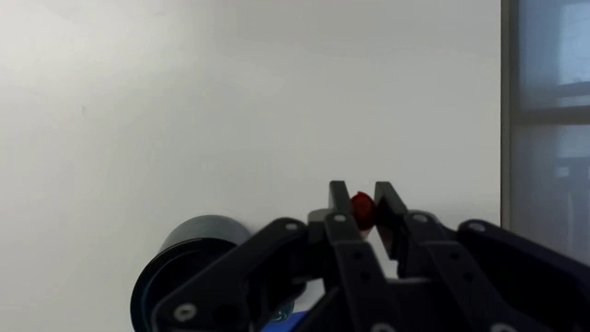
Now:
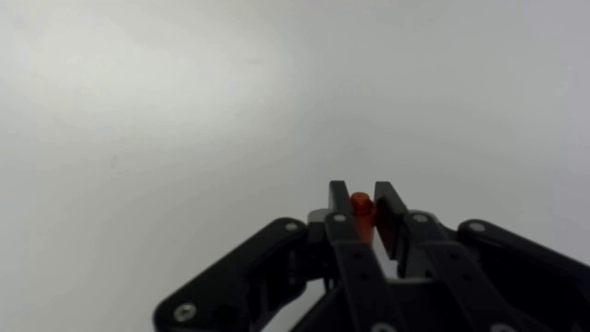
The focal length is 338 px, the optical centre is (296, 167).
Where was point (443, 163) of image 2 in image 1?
[315, 59]
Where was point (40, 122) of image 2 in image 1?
[21, 97]
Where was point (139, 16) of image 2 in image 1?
out of view
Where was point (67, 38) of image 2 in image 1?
[13, 28]
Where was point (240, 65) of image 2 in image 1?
[152, 20]
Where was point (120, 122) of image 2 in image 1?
[79, 84]
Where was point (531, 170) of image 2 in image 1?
[375, 51]
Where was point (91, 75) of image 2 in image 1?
[44, 54]
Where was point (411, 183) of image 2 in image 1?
[296, 79]
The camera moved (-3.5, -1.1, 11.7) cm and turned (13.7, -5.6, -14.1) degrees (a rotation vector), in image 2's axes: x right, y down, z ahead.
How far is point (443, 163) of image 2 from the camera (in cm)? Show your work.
Match in image 1: (315, 59)
Lens distortion: small
With the camera's turn undone = (315, 59) rotated by (-13.7, 5.6, 14.1) degrees = (362, 153)
Shift in x = 362 - 443 = -81 px
Pixels from centre = 362 - 296 = 66 px
Depth = (focal length * move right - pixels from centre * move ahead) / shift = (338 * (-3.5) - 66 * 11.7) / (-81) = (-1183 - 772.2) / (-81) = -1955.2 / (-81) = 24.1 cm
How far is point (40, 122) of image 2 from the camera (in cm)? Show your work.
Match in image 1: (21, 97)
Lens distortion: small
With the camera's turn undone = (21, 97) rotated by (-13.7, 5.6, 14.1) degrees = (94, 126)
Shift in x = 94 - 40 = 54 px
Pixels from centre = 94 - 296 = -202 px
Depth = (focal length * move right - pixels from centre * move ahead) / shift = (338 * (-3.5) - (-202) * 11.7) / 54 = (-1183 - (-2363.4)) / 54 = 1180.4 / 54 = 21.9 cm
